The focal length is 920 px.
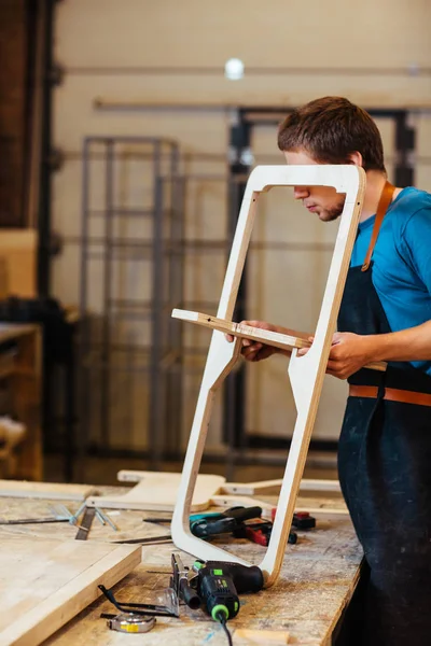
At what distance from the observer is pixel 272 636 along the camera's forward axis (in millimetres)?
1559

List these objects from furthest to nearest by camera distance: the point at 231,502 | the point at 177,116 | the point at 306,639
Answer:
the point at 177,116, the point at 231,502, the point at 306,639

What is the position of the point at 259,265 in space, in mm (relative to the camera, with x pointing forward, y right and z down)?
(6211, 294, -388)

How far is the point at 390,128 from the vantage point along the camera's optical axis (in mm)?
6012

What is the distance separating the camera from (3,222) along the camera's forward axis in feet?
20.6

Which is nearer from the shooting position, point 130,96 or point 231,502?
point 231,502

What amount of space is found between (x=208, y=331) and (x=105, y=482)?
1.32 metres

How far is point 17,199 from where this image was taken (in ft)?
20.6

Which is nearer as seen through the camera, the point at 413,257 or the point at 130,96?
the point at 413,257

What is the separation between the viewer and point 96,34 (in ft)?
20.6

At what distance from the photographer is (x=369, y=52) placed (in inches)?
238

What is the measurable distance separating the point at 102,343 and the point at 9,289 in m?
0.74

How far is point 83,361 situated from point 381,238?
4175mm

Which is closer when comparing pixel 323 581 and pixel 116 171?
pixel 323 581

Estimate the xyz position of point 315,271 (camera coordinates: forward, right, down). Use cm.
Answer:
(614, 66, -34)

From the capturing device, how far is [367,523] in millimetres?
2016

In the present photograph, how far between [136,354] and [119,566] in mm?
4658

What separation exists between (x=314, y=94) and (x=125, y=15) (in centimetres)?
139

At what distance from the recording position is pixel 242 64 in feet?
20.3

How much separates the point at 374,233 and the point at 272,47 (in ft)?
14.6

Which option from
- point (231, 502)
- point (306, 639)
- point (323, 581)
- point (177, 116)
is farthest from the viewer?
point (177, 116)

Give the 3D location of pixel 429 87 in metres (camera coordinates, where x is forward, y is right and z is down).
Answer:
(6.02, 1.40, -1.54)

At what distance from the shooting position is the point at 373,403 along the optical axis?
2.07 meters
